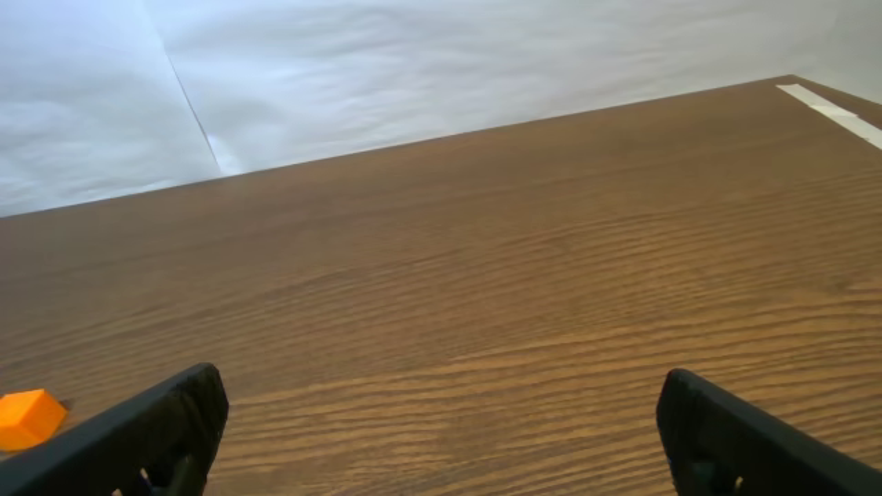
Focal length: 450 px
horizontal and vertical TCP correction for the orange cube at [32, 412]	26.8 cm left / 15.7 cm down.
fingers to the orange cube at [32, 412] forward along the gripper's pointing direction	13.0 cm.
